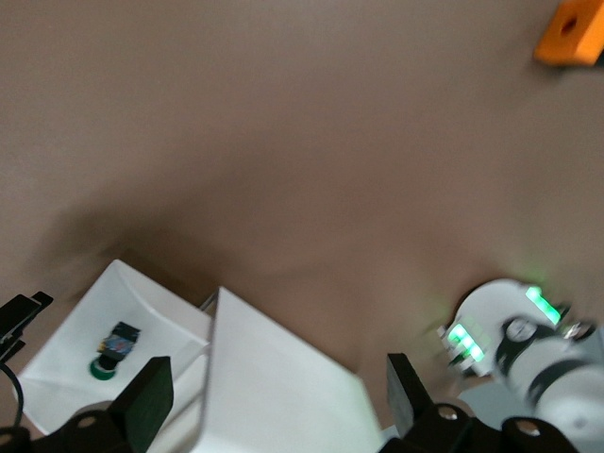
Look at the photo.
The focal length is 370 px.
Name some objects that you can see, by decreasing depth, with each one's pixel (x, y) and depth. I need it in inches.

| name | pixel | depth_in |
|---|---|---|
| small black green object | [96, 370] | 21.5 |
| white plastic bin | [58, 382] | 20.7 |
| orange block | [575, 35] | 18.0 |

